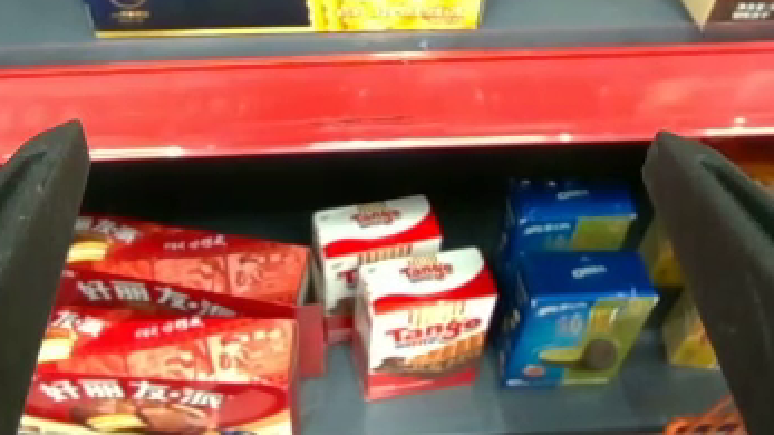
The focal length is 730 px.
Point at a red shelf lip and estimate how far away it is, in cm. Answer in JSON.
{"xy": [384, 101], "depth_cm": 32.9}
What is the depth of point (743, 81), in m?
0.333
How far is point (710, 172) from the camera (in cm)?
10.7
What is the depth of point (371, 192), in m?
0.718
